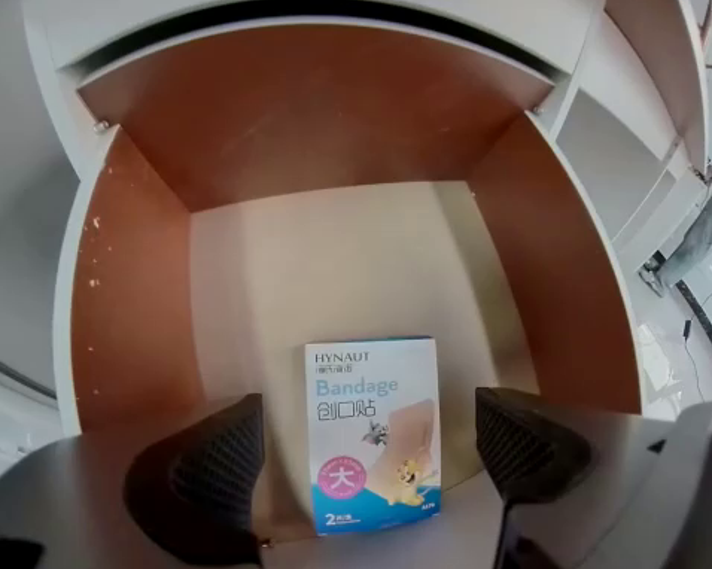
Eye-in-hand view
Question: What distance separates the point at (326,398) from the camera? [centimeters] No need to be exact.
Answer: Its depth is about 12 centimeters.

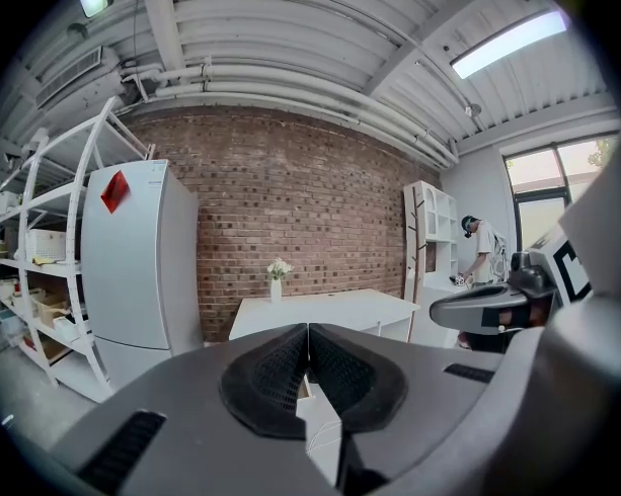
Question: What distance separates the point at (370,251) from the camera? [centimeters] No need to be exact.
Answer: Its depth is about 151 centimeters.

